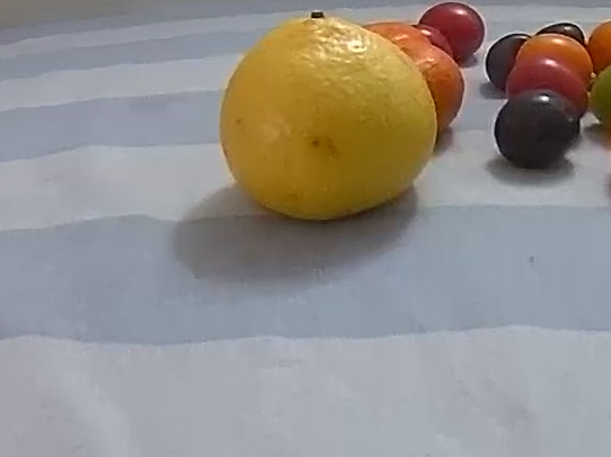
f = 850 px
In this shot, the vertical image direction of the striped blue cloth located at (414, 453) with respect to the big yellow citrus fruit located at (327, 123) is down.
With the camera unmoved, the horizontal direction the striped blue cloth located at (414, 453) must move in to be centred is left.
